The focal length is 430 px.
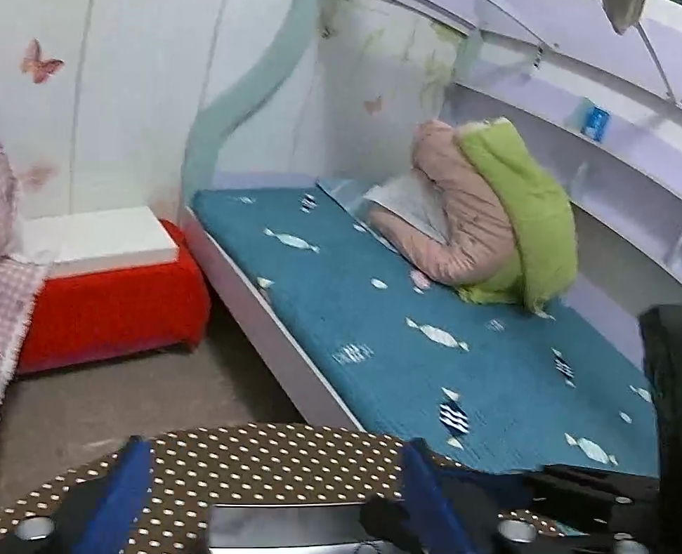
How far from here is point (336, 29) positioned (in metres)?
1.376

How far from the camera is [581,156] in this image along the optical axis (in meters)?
1.428

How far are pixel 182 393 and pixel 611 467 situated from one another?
1213 millimetres

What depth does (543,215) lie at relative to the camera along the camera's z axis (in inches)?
49.04

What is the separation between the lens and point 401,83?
1.679 m

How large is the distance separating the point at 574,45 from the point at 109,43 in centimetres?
166.3

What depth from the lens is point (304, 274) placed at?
1.140 metres

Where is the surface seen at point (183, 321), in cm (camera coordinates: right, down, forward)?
(-47.5, 12.9, 124.4)

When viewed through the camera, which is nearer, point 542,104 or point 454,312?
point 454,312

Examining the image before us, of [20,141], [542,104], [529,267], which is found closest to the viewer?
[20,141]

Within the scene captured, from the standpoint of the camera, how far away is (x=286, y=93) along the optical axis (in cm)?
141.4

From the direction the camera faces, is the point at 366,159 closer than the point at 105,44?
No

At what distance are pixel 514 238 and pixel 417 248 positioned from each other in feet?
1.027

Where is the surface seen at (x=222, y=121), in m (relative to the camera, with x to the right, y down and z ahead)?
(-0.372, -0.523, 1.323)

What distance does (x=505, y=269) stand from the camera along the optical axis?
1264 mm

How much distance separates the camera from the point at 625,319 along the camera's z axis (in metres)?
1.396

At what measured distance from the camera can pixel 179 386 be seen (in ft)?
3.961

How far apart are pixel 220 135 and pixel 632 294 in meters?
1.578

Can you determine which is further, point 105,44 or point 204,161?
point 204,161

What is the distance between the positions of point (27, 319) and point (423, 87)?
1.727 meters

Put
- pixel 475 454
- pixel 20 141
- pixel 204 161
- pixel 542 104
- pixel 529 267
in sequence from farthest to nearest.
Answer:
pixel 542 104, pixel 204 161, pixel 529 267, pixel 20 141, pixel 475 454

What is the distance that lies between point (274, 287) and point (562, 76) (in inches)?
57.18

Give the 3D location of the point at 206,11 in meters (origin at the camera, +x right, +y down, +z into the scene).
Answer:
(-0.368, -0.826, 1.091)
